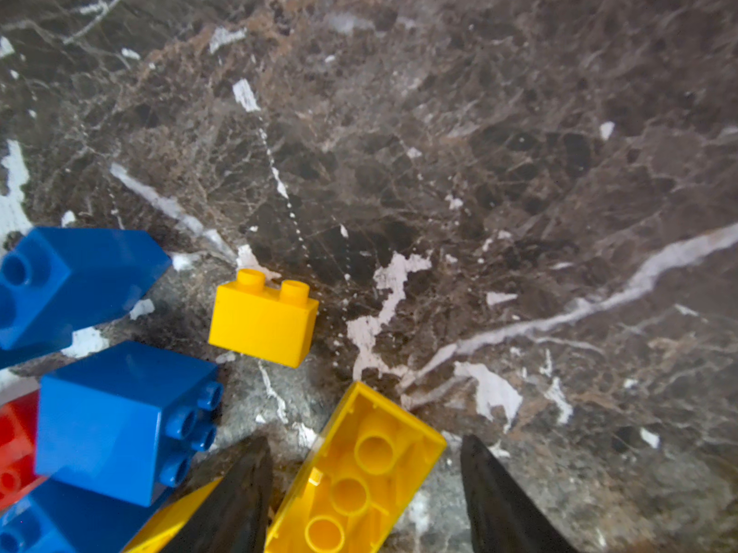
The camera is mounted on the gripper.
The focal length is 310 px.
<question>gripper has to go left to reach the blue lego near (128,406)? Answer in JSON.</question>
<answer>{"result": true}</answer>
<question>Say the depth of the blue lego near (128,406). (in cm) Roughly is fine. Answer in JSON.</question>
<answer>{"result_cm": 9}</answer>
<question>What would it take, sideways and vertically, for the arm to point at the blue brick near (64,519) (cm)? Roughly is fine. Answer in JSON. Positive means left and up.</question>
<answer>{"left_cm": 9, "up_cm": -2}</answer>
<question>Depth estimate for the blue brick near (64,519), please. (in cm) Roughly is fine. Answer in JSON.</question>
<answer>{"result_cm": 10}</answer>
